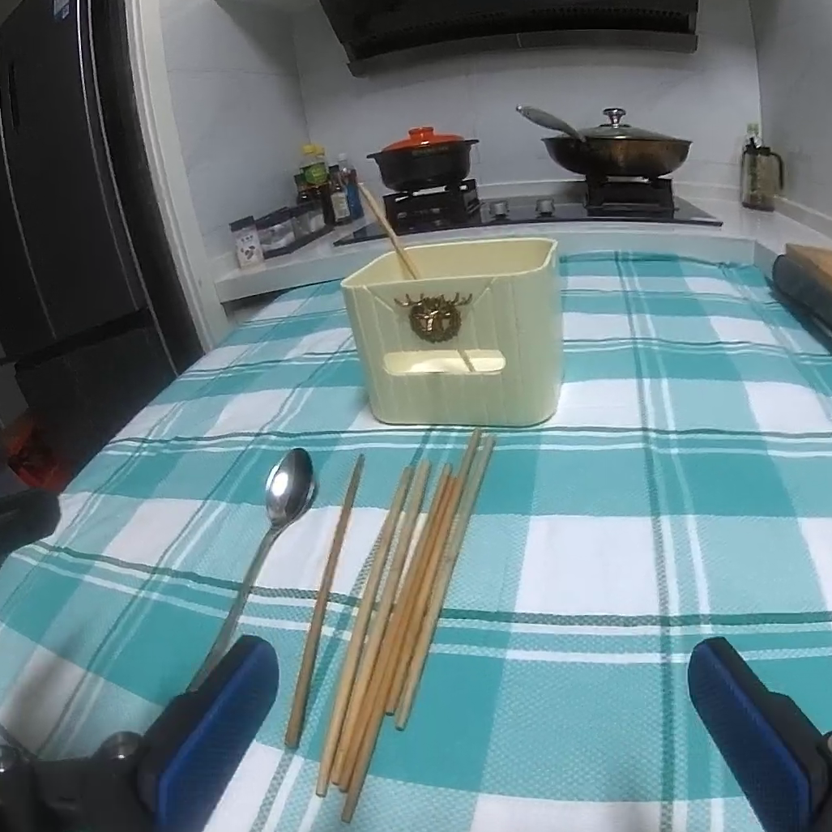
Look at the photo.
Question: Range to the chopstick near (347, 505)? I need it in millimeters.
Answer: About 331 millimeters from the camera.

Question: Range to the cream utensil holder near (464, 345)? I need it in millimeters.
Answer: About 349 millimeters from the camera.

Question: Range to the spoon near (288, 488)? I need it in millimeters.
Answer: About 334 millimeters from the camera.

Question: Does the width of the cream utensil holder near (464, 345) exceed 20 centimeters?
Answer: no

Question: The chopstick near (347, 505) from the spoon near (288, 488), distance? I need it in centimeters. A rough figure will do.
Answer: Just about 5 centimeters.

